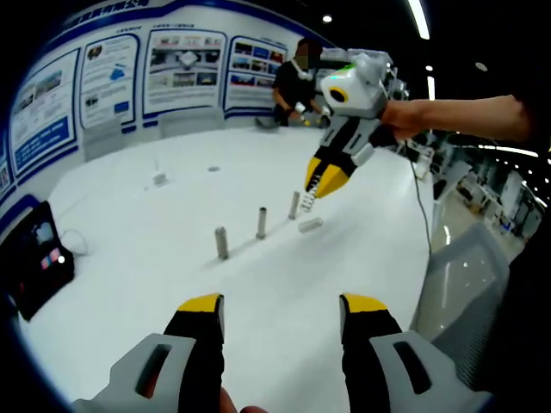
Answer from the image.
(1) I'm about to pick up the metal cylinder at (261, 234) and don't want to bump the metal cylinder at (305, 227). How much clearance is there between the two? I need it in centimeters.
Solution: 6.7
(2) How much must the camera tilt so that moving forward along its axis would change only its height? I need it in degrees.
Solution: 57
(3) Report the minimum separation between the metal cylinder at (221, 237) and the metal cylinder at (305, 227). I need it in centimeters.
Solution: 13.9
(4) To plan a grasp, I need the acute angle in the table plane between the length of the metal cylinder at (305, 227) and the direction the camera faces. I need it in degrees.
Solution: 57
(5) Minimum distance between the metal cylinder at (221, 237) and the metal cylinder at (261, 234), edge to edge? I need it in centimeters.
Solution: 6.2
